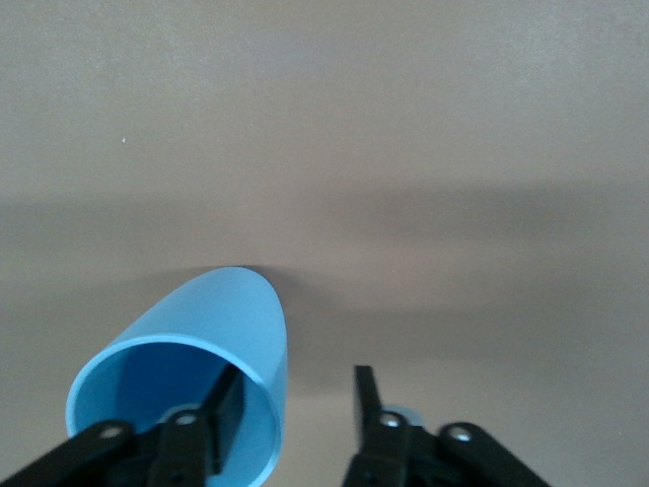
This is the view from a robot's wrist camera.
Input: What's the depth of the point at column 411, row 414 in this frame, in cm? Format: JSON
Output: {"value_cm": 26.5}
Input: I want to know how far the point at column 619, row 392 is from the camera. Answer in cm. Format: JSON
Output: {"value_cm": 26.3}
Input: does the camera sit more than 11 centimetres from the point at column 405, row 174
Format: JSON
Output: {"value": true}
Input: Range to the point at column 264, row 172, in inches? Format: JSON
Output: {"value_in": 8.6}
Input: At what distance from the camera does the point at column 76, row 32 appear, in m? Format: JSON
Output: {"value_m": 0.198}
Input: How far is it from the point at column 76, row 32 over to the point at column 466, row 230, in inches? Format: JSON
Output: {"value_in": 9.2}
